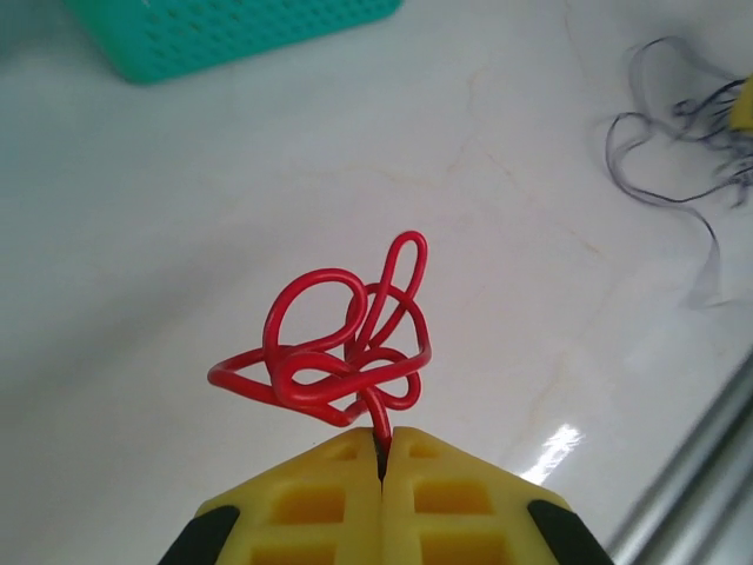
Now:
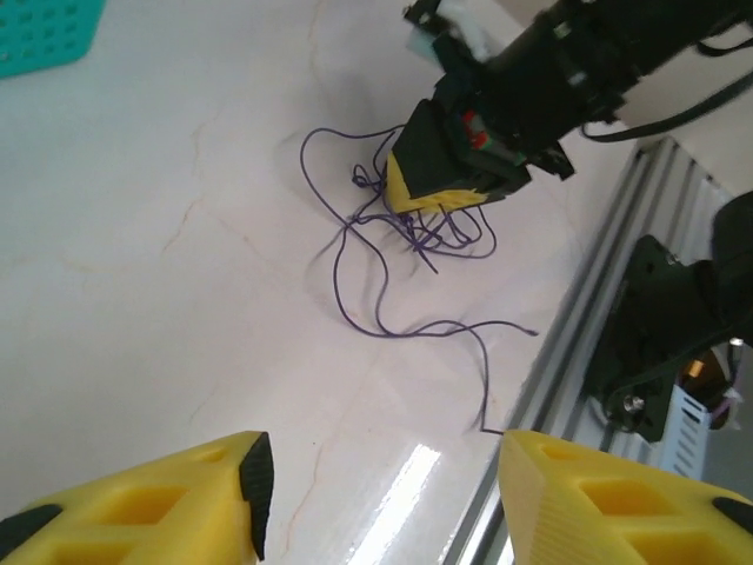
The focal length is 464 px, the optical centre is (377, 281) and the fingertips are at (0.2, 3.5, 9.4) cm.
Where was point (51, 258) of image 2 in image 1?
[371, 168]
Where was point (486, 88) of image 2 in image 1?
out of view
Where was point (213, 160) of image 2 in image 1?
[484, 104]
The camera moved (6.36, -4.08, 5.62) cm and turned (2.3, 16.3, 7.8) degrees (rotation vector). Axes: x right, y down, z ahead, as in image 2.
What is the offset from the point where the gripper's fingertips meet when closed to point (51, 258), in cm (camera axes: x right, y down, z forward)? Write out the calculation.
Same point in image 1: (371, 168)
Lens distortion: small
Without the rotation = (371, 168) rotated by (-2.3, -16.3, -7.8) degrees = (221, 194)
Disparity in x = 221 − 51 = 170 px
Pixels from centre = 221 − 377 = -156 px
Depth = (focal length × move right − pixels from centre × move ahead) / disparity = (464 × 6.36 − (-156) × 5.62) / 170 = (2951.04 − (-876.72)) / 170 = 3827.76 / 170 = 22.5 cm
Right of the camera ≈ -16.0 cm
Down from the camera ≈ -1.2 cm
Offset = (right, down, depth) − fingertips = (-16.0, -1.2, 22.5) − (0.2, 3.5, 9.4) = (-16.2, -4.7, 13.1) cm
Would the fingertips close on that exact spot? no
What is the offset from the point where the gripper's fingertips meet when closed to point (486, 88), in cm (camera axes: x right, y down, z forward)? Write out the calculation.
Same point in image 1: out of view, so can't triangulate
Depth ≈ 23.3 cm
Right of the camera = (x − centre x) × depth / focal length = (486 − 377) × 23.3 / 464 = 5.5 cm
Down from the camera = (y − centre y) × depth / focal length = (88 − 281) × 23.3 / 464 = -9.7 cm
Offset = (right, down, depth) − fingertips = (5.5, -9.7, 23.3) − (0.2, 3.5, 9.4) = (5.3, -13.2, 13.9) cm
Would the fingertips close on that exact spot? no
